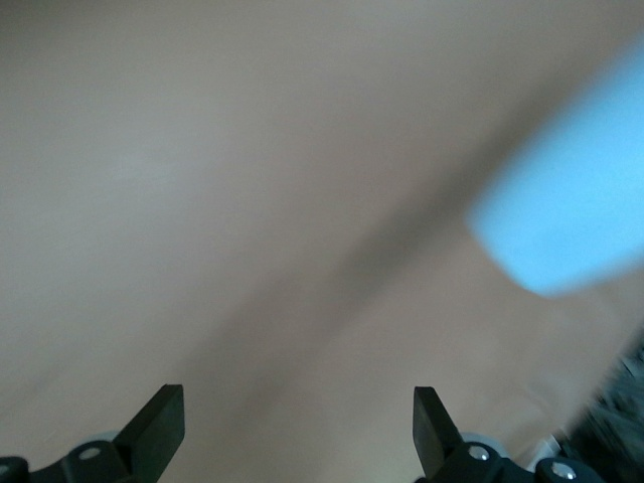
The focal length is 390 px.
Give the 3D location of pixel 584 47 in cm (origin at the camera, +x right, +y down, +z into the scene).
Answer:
(50.5, -38.6, 75.4)

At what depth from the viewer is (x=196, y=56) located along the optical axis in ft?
1.690

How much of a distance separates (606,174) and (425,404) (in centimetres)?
30.5

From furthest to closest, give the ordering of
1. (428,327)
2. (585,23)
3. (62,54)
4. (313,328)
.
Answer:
(585,23) → (428,327) → (313,328) → (62,54)

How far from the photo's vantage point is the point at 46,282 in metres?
0.471

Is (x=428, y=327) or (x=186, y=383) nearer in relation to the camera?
(x=186, y=383)

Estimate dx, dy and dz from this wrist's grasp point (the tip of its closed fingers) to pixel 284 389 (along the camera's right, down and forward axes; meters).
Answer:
(-0.051, 0.153, 0.418)

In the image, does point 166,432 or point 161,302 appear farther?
point 161,302

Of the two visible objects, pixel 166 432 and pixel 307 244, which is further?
pixel 307 244

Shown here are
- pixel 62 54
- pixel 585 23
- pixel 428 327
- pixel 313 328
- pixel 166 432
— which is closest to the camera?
pixel 166 432

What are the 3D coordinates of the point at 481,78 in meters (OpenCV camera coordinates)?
(0.272, -0.290, 0.674)

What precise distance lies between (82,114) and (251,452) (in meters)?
0.511

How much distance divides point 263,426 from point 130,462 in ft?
1.663

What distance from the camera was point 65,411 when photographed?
1.594 ft

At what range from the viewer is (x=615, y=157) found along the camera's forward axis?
31.8 cm

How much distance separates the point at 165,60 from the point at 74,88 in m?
0.113

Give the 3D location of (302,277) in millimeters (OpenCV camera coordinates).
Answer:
(-34, 47, 582)

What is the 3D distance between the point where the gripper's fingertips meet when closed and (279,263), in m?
0.410

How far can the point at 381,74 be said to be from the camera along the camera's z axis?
0.608 m

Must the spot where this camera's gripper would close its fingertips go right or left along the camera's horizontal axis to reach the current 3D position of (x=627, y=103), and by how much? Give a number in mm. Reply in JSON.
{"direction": "right", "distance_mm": 251}

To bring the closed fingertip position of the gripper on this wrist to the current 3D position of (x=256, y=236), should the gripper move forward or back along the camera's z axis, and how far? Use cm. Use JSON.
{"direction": "forward", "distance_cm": 39.2}

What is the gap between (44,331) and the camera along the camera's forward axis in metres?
0.473

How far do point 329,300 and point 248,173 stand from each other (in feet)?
0.734

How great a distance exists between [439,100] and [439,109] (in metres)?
0.015

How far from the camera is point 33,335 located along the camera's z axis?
1.540ft

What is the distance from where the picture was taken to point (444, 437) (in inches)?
4.49

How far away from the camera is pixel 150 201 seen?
506 millimetres
